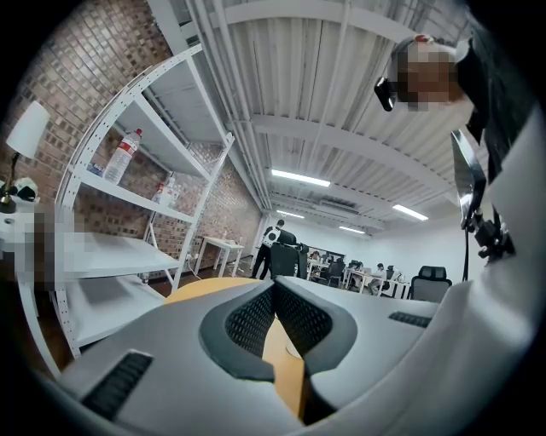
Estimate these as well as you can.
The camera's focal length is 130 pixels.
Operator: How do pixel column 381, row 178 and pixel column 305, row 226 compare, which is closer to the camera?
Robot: pixel column 381, row 178
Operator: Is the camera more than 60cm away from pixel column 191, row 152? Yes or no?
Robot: yes
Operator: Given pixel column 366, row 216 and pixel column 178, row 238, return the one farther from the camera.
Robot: pixel column 366, row 216
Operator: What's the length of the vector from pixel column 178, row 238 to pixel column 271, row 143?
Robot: 230cm
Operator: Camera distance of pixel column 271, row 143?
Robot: 230cm
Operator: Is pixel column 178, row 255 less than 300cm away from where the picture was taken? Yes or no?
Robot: yes
